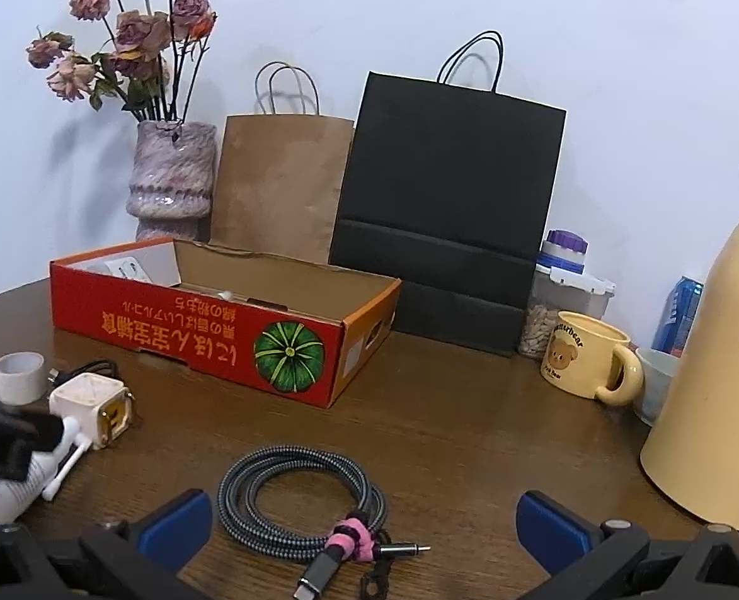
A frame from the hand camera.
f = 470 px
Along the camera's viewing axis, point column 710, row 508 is 27.0cm out.
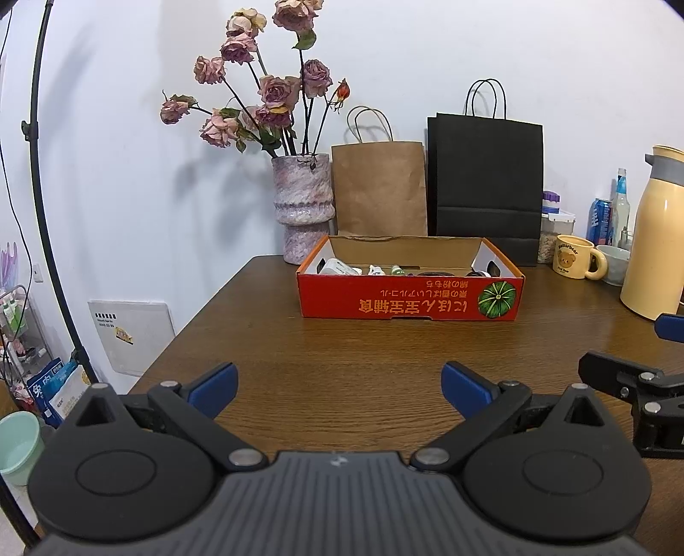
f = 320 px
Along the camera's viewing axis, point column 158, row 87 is 66.7cm out.
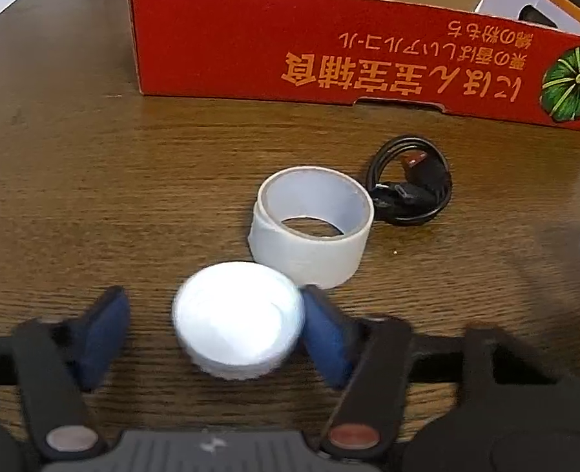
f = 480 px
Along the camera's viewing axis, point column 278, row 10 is 24.2cm out.
